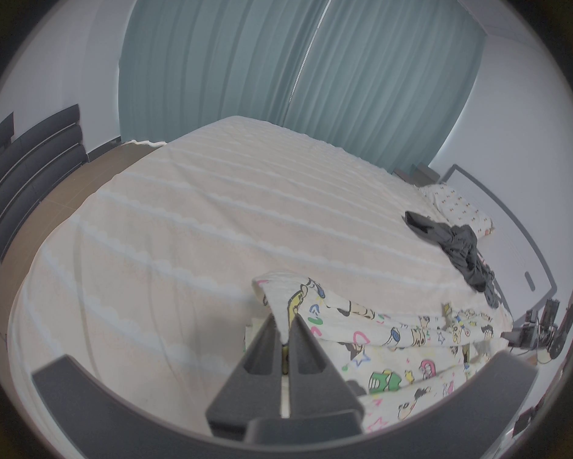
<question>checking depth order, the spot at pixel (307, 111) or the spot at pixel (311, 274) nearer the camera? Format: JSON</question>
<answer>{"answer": "spot at pixel (311, 274)"}</answer>
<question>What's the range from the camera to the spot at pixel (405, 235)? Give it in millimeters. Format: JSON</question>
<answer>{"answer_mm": 407}</answer>
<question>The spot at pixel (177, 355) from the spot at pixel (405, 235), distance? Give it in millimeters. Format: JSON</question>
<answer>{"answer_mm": 558}</answer>
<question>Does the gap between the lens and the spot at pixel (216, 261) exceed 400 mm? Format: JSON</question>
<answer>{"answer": false}</answer>
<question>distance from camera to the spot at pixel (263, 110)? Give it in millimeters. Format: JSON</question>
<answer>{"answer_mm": 1087}</answer>
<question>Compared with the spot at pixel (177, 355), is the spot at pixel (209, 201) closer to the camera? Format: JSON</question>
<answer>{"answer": false}</answer>
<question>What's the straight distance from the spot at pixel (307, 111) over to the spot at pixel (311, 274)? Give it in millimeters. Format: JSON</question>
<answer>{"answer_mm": 1350}</answer>
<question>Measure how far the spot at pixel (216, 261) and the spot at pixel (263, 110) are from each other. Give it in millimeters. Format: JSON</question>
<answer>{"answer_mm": 1355}</answer>
